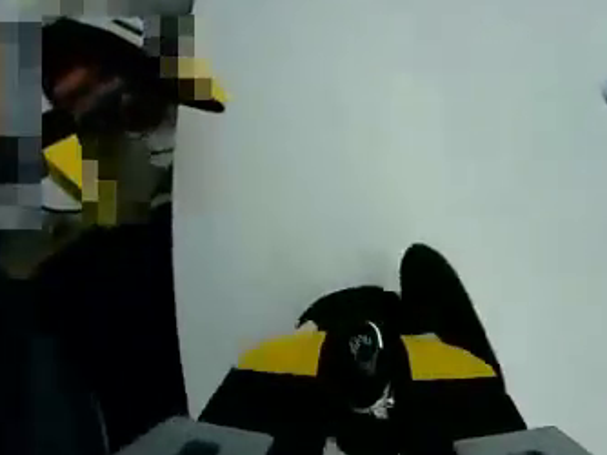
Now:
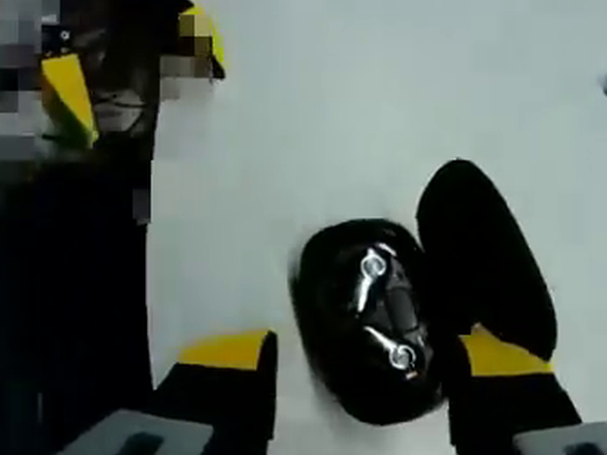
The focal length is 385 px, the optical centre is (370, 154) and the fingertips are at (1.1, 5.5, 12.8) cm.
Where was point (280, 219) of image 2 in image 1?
[289, 270]
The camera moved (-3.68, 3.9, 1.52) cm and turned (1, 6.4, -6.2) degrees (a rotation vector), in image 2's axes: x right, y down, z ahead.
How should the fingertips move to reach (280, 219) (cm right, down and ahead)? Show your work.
Same point in image 1: (289, 270)
Lens distortion: too large to triangulate
Depth by eye ≈ 18.7 cm
Right of the camera = (x − centre x) × depth ÷ focal length = (280 − 370) × 18.7 ÷ 385 = -4.4 cm
Down from the camera = (y − centre y) × depth ÷ focal length = (219 − 154) × 18.7 ÷ 385 = 3.2 cm
From the fingertips = (right, down, depth) − fingertips = (-4.4, 3.2, 18.7) − (1.1, 5.5, 12.8) = (-5.5, -2.3, 5.9) cm
Would the fingertips close on that exact spot? no
